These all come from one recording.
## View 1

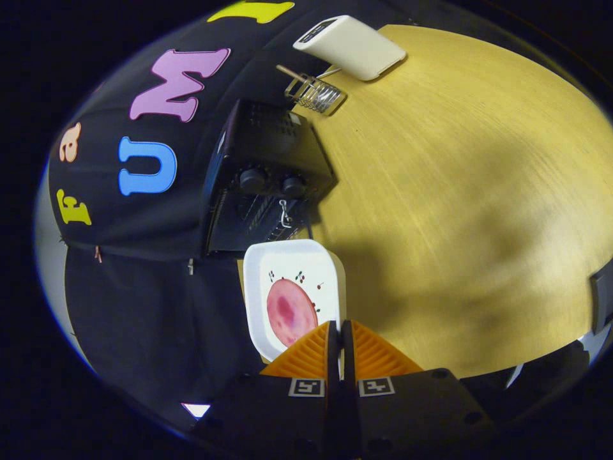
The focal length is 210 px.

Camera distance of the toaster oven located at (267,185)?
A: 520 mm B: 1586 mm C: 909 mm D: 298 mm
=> D
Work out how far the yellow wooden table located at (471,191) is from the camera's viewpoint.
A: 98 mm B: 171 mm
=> B
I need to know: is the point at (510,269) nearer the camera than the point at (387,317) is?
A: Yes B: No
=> A
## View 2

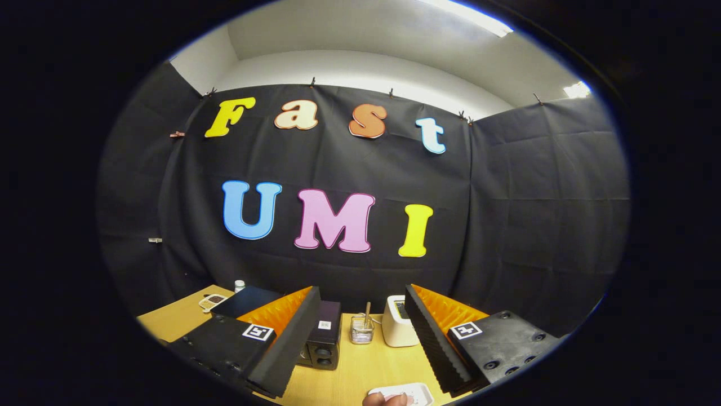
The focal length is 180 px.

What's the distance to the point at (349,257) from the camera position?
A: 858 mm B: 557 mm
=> A
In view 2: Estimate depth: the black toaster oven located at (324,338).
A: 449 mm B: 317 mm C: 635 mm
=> B
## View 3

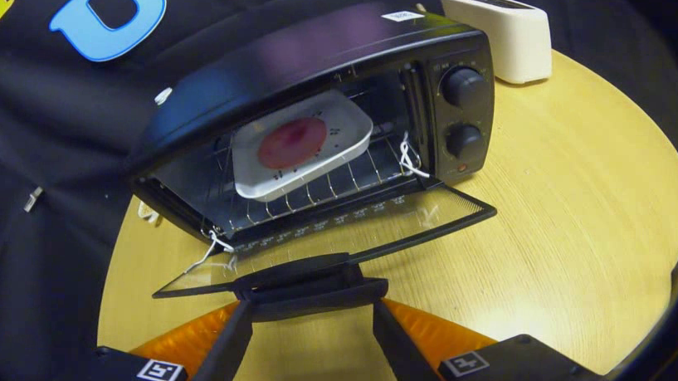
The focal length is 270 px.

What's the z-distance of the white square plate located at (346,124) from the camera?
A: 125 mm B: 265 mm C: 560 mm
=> B
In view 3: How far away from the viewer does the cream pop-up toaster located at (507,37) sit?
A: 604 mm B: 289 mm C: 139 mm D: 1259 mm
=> B
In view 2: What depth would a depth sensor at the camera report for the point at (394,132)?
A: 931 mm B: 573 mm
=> A
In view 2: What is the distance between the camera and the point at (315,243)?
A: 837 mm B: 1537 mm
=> A
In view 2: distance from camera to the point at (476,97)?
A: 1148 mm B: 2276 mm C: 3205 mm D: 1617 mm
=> A
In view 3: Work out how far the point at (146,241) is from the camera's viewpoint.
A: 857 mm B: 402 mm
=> B
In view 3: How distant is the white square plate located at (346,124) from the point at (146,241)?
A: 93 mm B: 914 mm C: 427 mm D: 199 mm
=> C
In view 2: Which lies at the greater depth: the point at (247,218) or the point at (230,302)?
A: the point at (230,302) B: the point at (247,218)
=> B
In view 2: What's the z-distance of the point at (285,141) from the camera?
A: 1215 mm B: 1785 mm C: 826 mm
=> C
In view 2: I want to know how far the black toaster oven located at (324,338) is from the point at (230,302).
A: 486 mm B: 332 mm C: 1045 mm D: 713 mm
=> B
